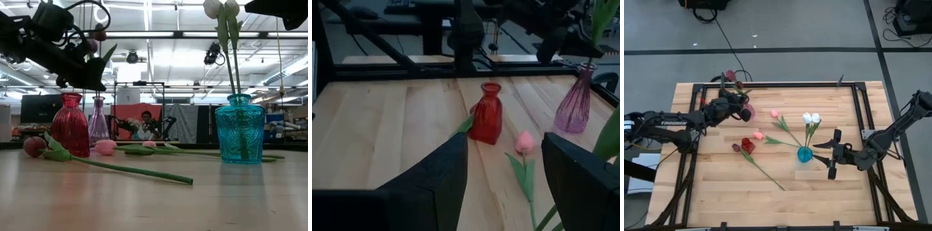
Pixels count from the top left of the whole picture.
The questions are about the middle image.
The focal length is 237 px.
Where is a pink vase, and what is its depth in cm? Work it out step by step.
Pixel: (574, 106)
Opposite edges: (567, 133), (584, 64)
Apparent size = √((584 − 567)² + (133 − 64)²) = 71 px
Physical size ≈ 14.7 cm
Distance = focal length × physical size / apparent size = 237 × 14.7 / 71 = 49.1 cm
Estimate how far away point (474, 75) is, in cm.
68.7
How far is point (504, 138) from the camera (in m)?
0.470
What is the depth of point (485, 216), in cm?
32.5
